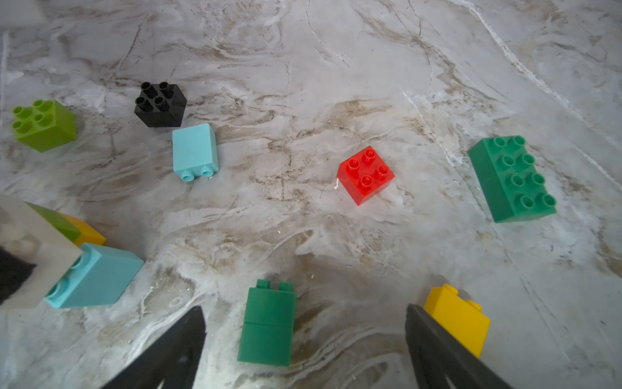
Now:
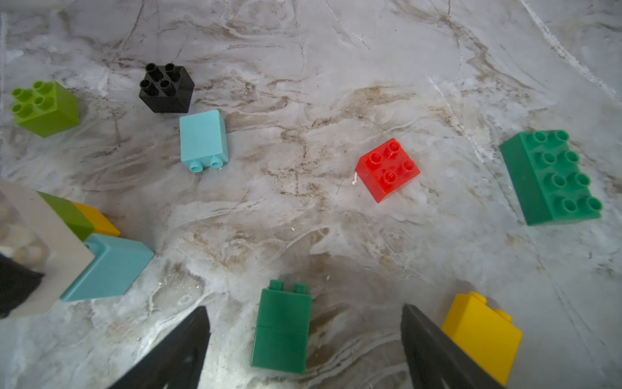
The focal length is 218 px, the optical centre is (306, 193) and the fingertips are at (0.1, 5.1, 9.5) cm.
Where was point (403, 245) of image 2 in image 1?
[382, 243]
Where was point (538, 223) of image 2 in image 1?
[503, 220]
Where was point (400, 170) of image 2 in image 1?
[376, 175]
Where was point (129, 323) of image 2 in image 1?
[121, 327]
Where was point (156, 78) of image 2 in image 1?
[150, 96]
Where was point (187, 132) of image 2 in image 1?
[180, 144]
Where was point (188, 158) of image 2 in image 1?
[180, 168]
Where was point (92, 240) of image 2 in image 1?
[83, 248]
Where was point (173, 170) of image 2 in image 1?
[166, 180]
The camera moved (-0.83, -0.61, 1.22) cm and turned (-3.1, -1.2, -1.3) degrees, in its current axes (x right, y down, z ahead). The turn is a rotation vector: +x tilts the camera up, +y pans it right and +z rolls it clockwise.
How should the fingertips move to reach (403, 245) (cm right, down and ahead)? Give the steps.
Same point in image 1: (382, 243)
Lens distortion: small
Corrected for the turn = (382, 243) rotated by (3.1, 1.2, 1.3) degrees = (385, 233)
Disparity in x = 385 - 403 = -18 px
Pixels from centre = 385 - 306 = 79 px
Depth = (focal length * move right - pixels from centre * move ahead) / disparity = (218 * (-0.83) - 79 * 1.22) / (-18) = (-180.94 - 96.38) / (-18) = -277.32 / (-18) = 15.4 cm
Right of the camera: about 6.9 cm
Down from the camera: about 3.4 cm
Offset = (right, down, depth) - fingertips = (6.9, 3.4, 15.4) - (0.1, 5.1, 9.5) = (6.8, -1.7, 5.9) cm
Between the fingers? no
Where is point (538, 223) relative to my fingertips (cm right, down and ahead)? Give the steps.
Same point in image 1: (503, 220)
Lens distortion: small
Corrected for the turn = (503, 220) rotated by (3.1, 1.2, 1.3) degrees = (510, 213)
Disparity in x = 510 - 538 = -28 px
Pixels from centre = 510 - 306 = 204 px
Depth = (focal length * move right - pixels from centre * move ahead) / disparity = (218 * (-0.83) - 204 * 1.22) / (-28) = (-180.94 - 248.88) / (-28) = -429.82 / (-28) = 15.4 cm
Right of the camera = (x - centre x) * depth / focal length = (538 - 306) * 15.4 / 218 = 16.4 cm
Down from the camera = (y - centre y) * depth / focal length = (223 - 193) * 15.4 / 218 = 2.1 cm
Offset = (right, down, depth) - fingertips = (16.4, 2.1, 15.4) - (0.1, 5.1, 9.5) = (16.3, -3.0, 5.9) cm
Between the fingers? no
